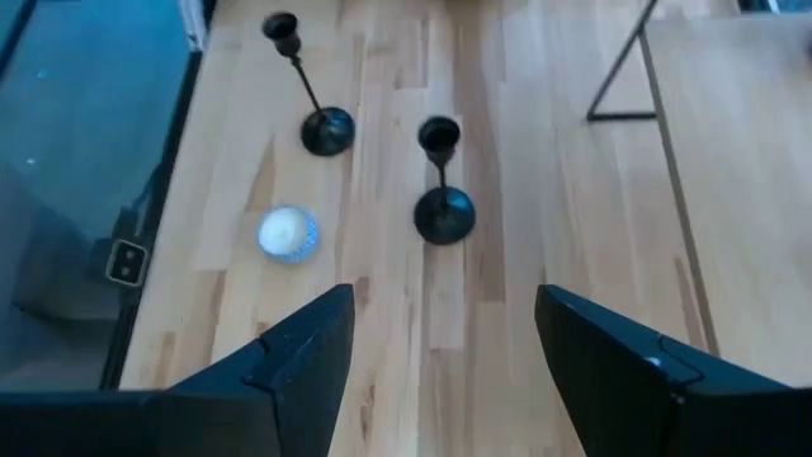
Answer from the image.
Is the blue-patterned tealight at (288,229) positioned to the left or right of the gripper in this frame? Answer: Confirmed: left.
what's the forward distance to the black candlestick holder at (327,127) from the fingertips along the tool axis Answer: Approximately 0.410 m.
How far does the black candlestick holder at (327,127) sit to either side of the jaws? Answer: Probably 0.115 m to the left.
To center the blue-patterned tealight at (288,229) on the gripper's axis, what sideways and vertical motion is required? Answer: Go 0.147 m to the left and 0.099 m down.
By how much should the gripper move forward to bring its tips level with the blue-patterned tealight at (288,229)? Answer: 0.321 m along the approach axis.
